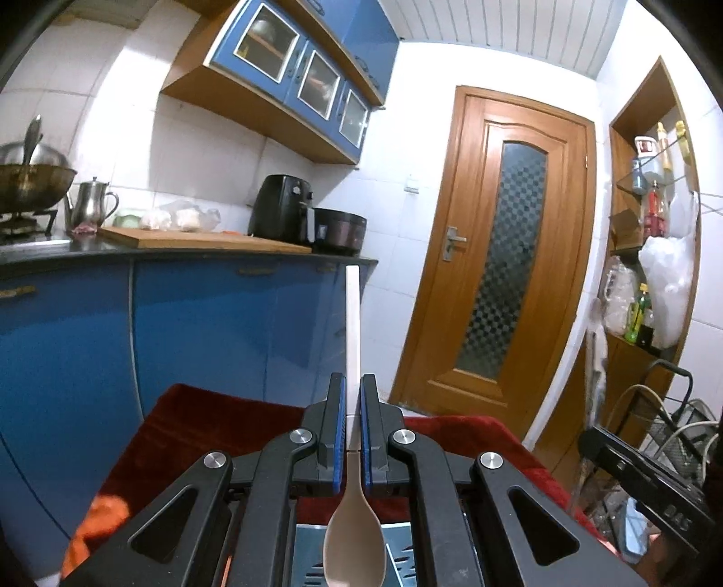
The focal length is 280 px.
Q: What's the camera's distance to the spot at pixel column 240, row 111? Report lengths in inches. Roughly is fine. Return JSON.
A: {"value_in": 33}
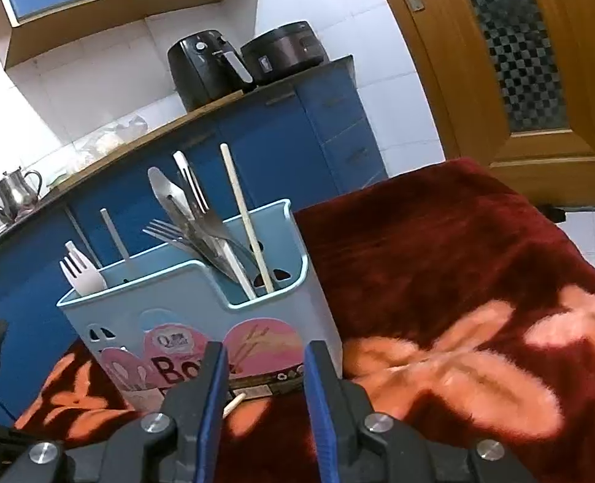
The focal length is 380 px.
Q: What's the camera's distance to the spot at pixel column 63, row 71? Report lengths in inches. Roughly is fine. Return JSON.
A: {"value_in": 42}
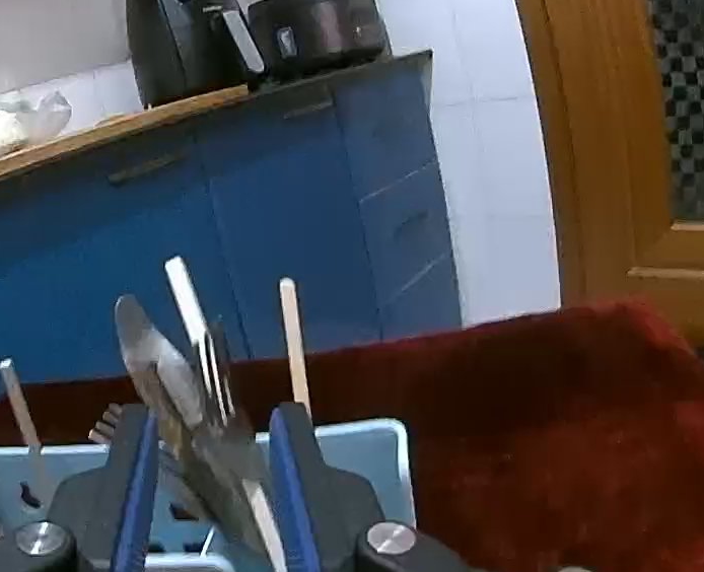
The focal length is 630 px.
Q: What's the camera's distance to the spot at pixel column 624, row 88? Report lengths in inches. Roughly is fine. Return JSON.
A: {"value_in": 49}
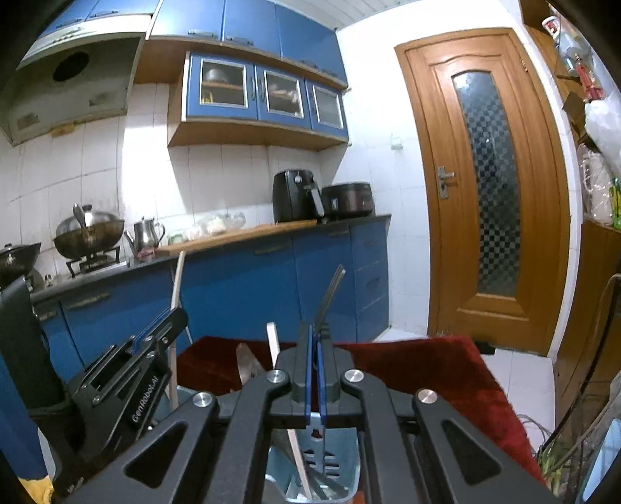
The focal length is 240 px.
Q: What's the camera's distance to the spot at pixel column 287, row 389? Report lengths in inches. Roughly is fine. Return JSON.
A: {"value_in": 3}
